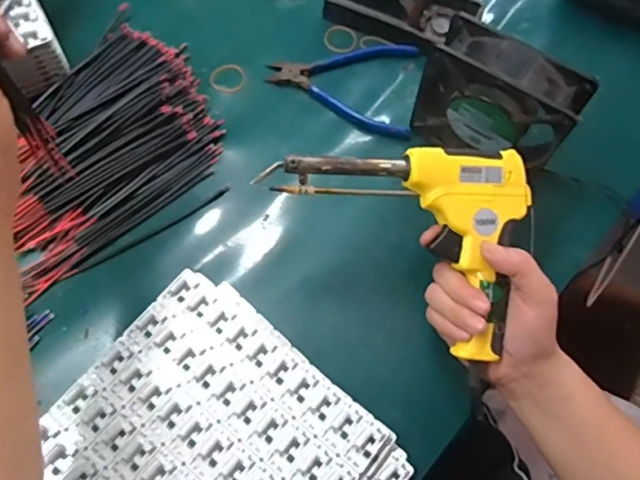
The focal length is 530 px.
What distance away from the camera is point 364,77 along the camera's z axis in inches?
20.88

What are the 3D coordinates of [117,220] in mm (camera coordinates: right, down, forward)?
(-173, -17, 457)

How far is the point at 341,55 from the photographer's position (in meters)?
0.54

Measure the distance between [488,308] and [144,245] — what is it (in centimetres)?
28.0

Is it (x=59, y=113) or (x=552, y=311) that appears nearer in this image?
(x=552, y=311)

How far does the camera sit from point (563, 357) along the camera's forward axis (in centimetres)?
38.8

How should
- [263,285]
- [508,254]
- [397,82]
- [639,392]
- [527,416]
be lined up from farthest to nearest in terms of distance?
[639,392] > [397,82] > [263,285] > [527,416] > [508,254]

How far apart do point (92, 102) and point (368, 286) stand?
0.29 meters

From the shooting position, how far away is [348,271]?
454 mm

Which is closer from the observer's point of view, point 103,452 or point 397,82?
point 103,452

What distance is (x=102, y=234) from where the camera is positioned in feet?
1.48

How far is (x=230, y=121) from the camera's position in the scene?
1.638ft

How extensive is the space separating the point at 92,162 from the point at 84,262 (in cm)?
8.6

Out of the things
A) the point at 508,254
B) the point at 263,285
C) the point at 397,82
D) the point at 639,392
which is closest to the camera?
the point at 508,254

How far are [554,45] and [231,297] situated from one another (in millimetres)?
483

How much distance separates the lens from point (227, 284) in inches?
17.06

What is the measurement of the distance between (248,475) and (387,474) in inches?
3.82

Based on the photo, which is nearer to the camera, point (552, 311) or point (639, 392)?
point (552, 311)

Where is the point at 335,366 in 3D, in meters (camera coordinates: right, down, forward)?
(0.012, 0.099, 0.417)

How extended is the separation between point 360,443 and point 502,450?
0.24 metres

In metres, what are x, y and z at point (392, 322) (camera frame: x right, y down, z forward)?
(0.059, 0.068, 0.437)

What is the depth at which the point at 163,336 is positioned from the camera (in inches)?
15.66

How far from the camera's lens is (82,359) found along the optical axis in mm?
410
